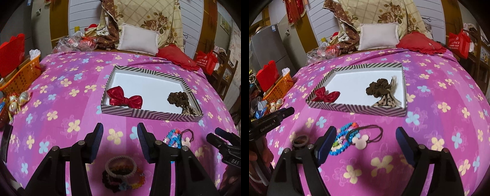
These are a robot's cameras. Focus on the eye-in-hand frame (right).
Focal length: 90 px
extra camera distance the spot at pixel (x=355, y=40) compared to the spot at pixel (x=406, y=43)	9.3 inches
extra camera distance the striped box @ (x=354, y=109) compared to the pale mouse-head pendant @ (x=361, y=141)	1.9 inches
extra camera distance the spot at pixel (x=332, y=63) compared to the spot at pixel (x=390, y=113)	16.5 inches
extra camera distance the spot at pixel (x=394, y=41) compared to the spot at pixel (x=396, y=97)	16.9 inches
the spot at pixel (x=428, y=36) distance from viewpoint	22.8 inches
3D dist the pale mouse-head pendant @ (x=361, y=141) to the spot at pixel (x=394, y=41)	33.7 inches
